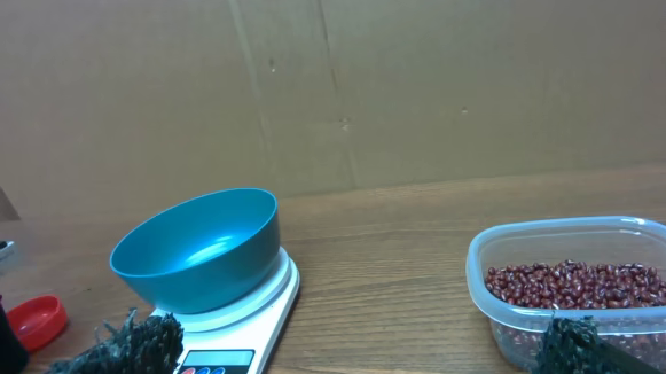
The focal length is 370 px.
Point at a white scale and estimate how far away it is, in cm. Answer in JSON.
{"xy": [233, 333], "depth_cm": 34.4}
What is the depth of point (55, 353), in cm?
40.0
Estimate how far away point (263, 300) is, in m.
0.36
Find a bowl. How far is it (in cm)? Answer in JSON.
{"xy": [185, 280], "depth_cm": 31.4}
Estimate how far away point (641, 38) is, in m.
0.48
